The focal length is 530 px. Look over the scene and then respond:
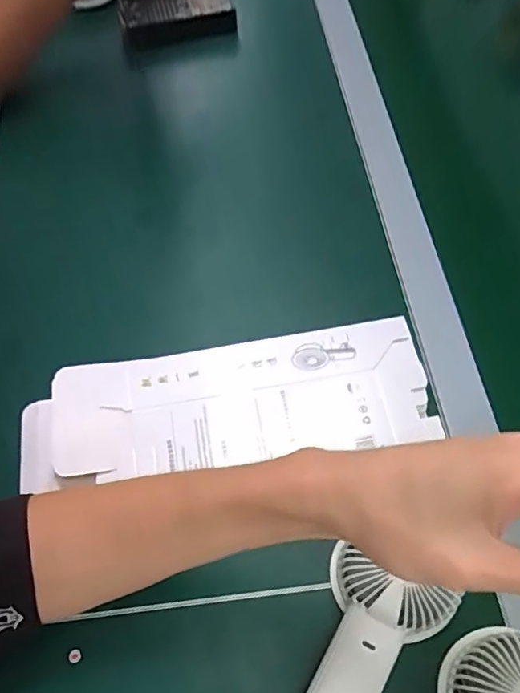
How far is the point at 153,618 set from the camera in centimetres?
34.2

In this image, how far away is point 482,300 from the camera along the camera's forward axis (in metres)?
1.090

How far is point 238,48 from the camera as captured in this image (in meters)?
0.732

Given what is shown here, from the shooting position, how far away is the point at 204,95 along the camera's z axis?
734 millimetres

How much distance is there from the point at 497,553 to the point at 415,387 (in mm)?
220

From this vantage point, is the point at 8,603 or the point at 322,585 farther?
the point at 322,585

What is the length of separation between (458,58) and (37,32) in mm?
679

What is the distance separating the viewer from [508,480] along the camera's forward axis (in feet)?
0.631

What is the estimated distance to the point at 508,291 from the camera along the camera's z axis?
107.3cm

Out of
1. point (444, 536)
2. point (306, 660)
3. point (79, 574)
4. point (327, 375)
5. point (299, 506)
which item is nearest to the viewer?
point (444, 536)

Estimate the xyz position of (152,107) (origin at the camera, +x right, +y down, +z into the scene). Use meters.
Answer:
(-0.129, -0.268, 0.701)

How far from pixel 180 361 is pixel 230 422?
6.8 centimetres

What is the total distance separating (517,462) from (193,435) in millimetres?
249

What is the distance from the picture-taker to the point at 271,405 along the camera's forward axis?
15.99 inches

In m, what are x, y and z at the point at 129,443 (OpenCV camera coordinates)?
(-0.099, 0.078, 0.390)

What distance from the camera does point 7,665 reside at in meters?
0.309

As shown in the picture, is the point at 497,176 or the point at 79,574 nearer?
the point at 79,574

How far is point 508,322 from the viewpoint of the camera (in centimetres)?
107.0

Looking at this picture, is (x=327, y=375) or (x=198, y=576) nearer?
(x=198, y=576)

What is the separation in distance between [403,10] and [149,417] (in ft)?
2.651

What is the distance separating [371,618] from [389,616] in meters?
0.011

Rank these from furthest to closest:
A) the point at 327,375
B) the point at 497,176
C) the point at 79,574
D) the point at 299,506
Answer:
1. the point at 497,176
2. the point at 327,375
3. the point at 79,574
4. the point at 299,506

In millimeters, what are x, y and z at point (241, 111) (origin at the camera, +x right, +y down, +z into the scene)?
(-24, -280, 750)
